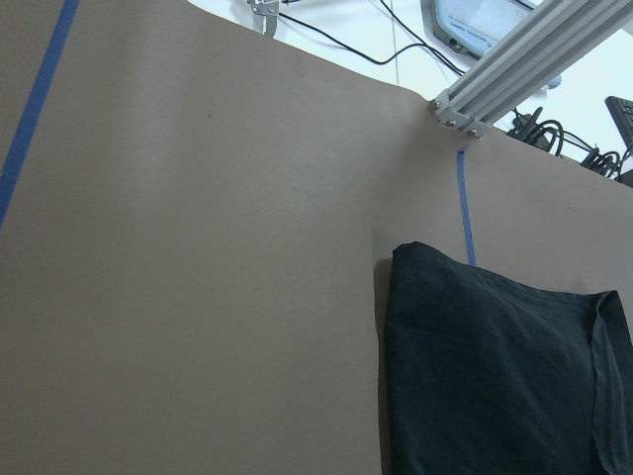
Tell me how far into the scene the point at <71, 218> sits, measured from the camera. Around 30 centimetres
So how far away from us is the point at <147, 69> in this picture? Around 37 centimetres
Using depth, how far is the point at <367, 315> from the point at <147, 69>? Around 27 centimetres
